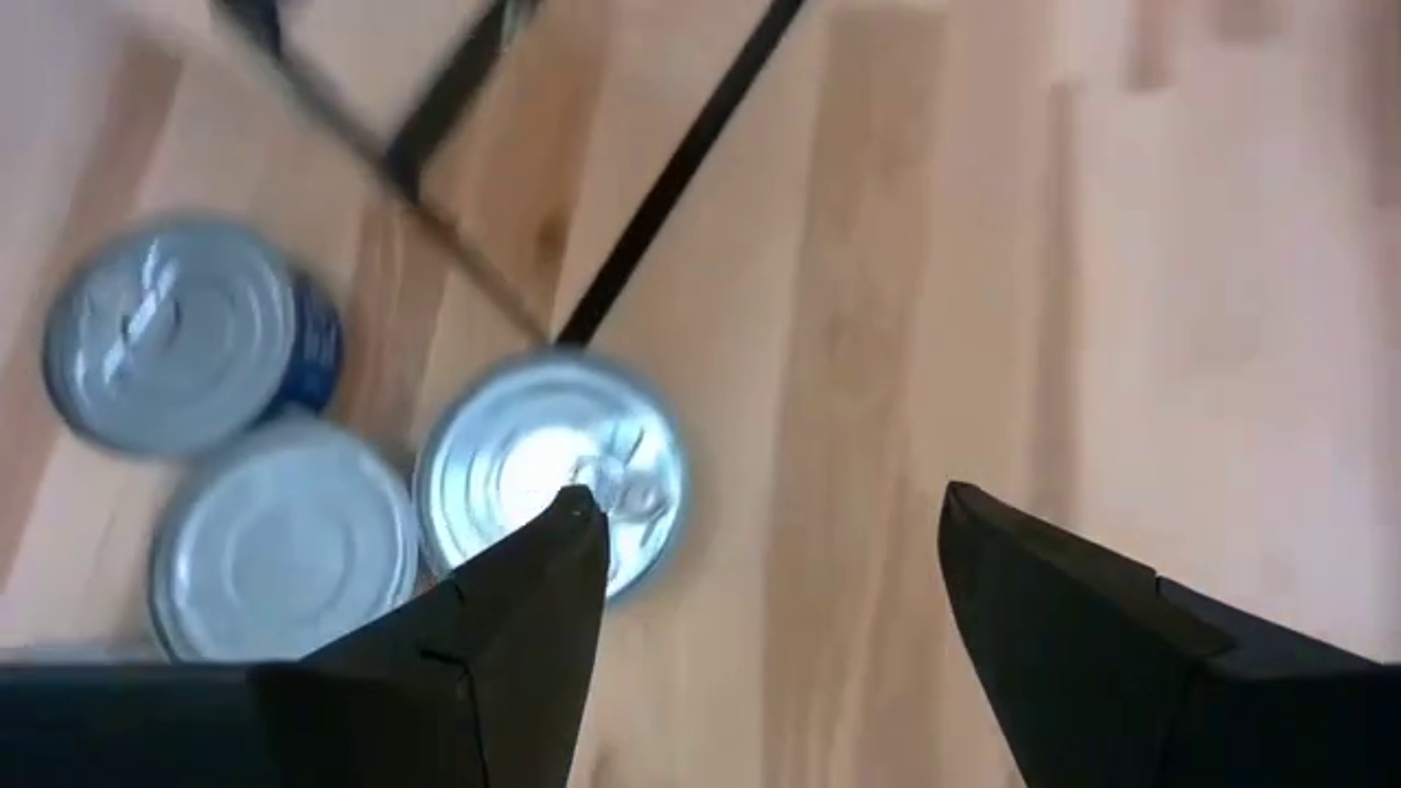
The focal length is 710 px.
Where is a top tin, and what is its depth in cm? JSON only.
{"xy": [561, 423], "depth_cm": 22.6}
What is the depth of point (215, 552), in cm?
21.6
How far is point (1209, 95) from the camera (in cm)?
27.3
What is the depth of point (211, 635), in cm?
21.1
